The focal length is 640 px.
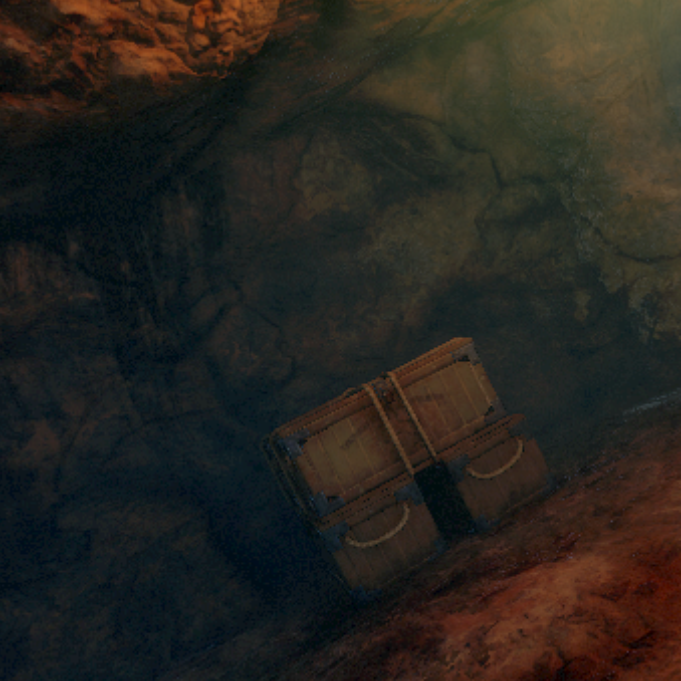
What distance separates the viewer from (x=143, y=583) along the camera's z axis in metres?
7.56

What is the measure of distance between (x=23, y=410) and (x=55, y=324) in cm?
119

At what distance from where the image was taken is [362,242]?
32.6ft

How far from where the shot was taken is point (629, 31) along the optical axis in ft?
25.8

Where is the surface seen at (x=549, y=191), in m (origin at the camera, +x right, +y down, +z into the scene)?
(3.04, -2.08, 9.30)

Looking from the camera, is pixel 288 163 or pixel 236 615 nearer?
pixel 236 615

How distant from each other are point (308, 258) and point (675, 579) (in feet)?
25.0

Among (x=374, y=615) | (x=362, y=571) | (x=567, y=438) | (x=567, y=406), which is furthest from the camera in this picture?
(x=567, y=406)

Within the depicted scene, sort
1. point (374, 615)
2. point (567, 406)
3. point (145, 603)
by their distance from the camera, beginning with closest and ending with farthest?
point (374, 615), point (145, 603), point (567, 406)

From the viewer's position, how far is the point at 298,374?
979cm

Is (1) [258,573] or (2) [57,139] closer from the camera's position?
(2) [57,139]

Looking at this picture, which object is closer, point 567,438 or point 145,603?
point 145,603

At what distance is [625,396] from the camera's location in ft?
27.0

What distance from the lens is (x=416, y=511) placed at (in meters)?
5.74

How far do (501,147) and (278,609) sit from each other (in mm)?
6814

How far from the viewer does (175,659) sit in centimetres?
660

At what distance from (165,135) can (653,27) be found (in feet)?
20.0

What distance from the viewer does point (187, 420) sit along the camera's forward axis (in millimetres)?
9572

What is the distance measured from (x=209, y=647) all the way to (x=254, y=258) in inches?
214

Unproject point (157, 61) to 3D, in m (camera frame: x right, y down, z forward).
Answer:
(-1.29, -1.97, 4.98)

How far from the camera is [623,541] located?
407 cm

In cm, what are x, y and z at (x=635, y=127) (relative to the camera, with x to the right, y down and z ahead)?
(366, -256, 796)

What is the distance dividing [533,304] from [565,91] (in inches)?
119
